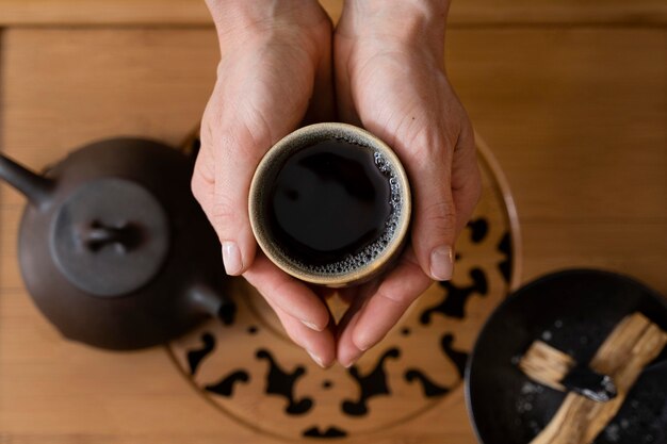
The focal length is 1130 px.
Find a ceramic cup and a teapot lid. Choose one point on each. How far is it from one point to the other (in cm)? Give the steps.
Ceramic cup: pixel (331, 206), depth ≈ 58.9 cm
Teapot lid: pixel (110, 237), depth ≈ 63.9 cm
Difference in the image plane ≈ 12.7 cm
Depth difference = 63.9 − 58.9 = 5.0 cm
Distance = √(difference in the image plane² + depth difference²) = √(12.7² + 5.0²) = 13.6 cm
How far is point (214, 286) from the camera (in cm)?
67.5
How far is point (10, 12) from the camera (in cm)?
72.3
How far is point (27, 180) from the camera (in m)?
0.653
